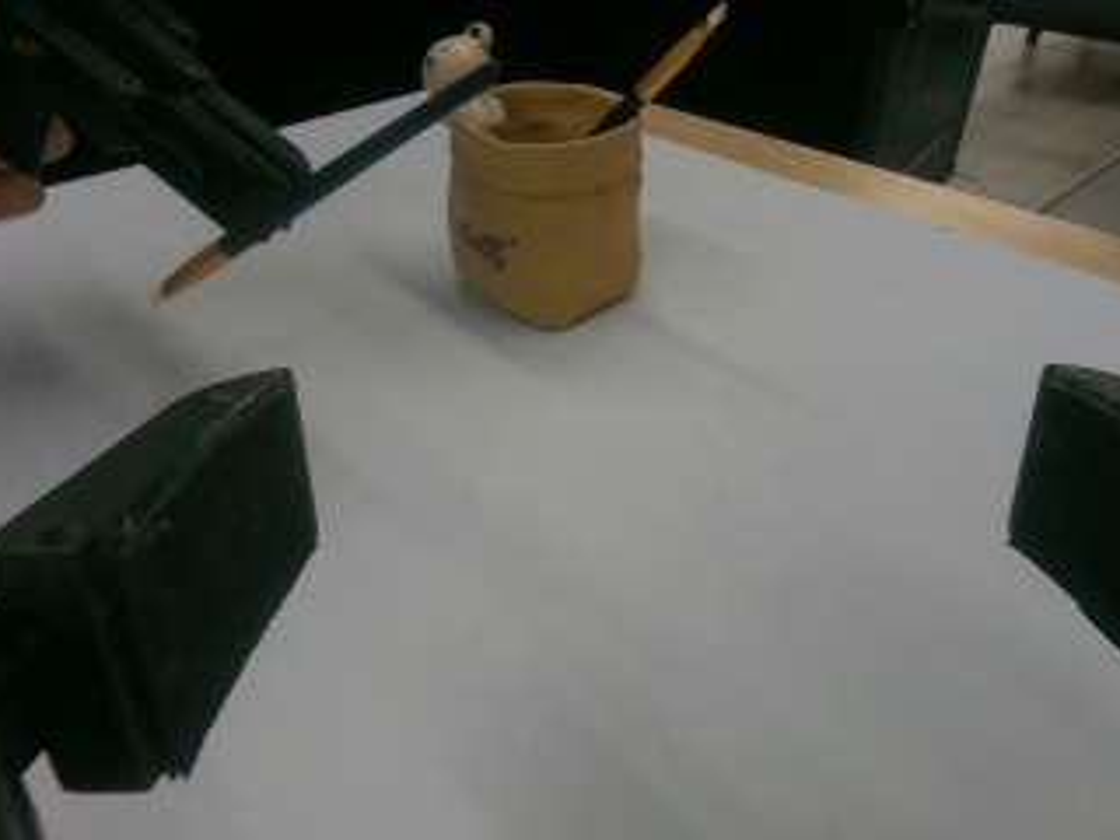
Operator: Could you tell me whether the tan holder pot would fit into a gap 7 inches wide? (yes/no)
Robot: yes
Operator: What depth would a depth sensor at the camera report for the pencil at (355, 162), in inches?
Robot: 8.4
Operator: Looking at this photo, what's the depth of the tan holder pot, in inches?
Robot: 10.7
